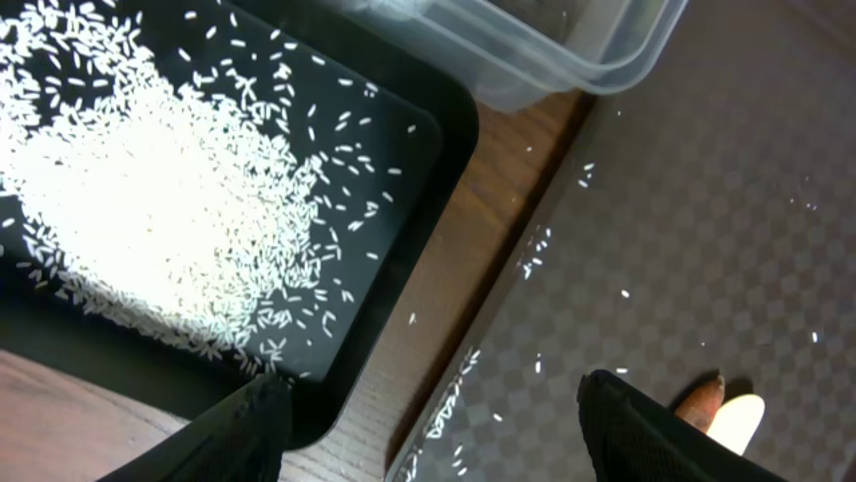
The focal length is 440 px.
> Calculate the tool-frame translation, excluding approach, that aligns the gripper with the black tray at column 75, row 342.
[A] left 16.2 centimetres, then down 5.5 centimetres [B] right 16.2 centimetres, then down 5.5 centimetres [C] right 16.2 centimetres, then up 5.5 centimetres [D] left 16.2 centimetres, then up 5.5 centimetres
[A] left 16.2 centimetres, then down 5.5 centimetres
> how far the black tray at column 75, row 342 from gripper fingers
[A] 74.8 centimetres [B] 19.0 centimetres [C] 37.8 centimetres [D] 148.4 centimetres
[B] 19.0 centimetres
